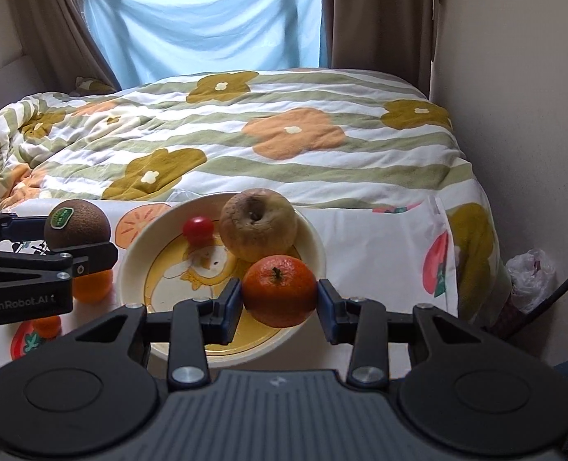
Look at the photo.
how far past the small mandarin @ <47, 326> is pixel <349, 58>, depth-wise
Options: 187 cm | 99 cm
99 cm
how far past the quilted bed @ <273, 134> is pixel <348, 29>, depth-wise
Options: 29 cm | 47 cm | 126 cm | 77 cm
29 cm
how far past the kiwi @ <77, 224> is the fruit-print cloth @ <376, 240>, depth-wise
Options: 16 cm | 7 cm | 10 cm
16 cm
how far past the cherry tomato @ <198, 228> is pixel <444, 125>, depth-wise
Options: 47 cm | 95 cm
47 cm
